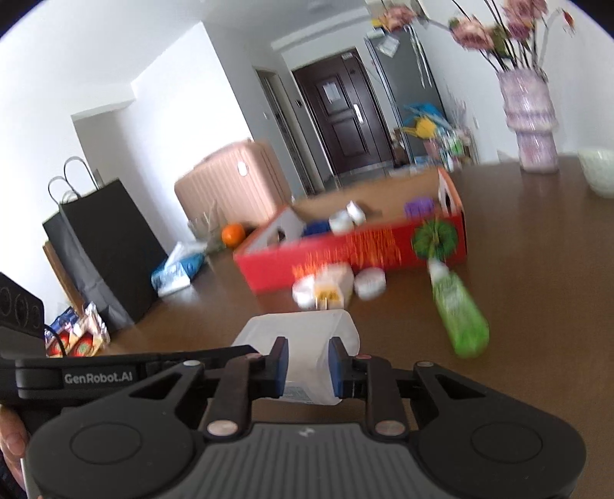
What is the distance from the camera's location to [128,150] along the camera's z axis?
309.7cm

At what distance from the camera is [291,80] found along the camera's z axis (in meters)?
4.016

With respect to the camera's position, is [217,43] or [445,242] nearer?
[445,242]

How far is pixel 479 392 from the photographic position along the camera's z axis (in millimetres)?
67

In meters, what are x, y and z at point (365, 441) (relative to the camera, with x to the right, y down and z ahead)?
(0.012, 0.034, 0.052)

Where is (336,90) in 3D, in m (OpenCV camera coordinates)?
(0.471, -3.118, 4.014)

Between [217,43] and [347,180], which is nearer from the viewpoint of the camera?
[217,43]

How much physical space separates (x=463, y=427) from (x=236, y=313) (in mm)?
394

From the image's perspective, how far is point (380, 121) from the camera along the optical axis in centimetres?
411.7

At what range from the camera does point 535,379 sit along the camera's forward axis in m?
0.155

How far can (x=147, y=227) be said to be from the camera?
68.5 cm

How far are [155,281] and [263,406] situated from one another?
50.4 centimetres

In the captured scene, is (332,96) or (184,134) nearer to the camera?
(184,134)

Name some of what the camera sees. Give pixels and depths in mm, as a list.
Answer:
- green spray bottle [458, 307]: 219 mm

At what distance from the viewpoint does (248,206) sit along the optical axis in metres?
0.741

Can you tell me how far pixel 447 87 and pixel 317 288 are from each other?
2.548 meters

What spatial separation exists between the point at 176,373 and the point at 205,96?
3311 millimetres

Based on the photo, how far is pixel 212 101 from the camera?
2.524 meters
